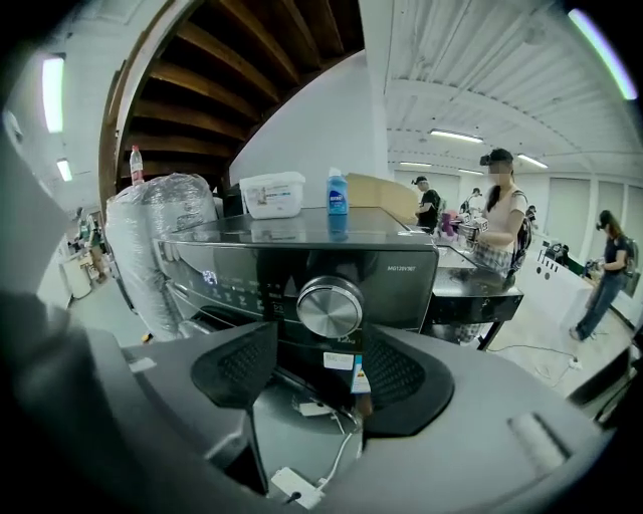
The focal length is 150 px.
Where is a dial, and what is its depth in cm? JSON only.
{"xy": [330, 305], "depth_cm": 13.3}
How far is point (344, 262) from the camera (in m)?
0.14
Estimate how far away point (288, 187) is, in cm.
33.2
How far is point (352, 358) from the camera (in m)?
0.17
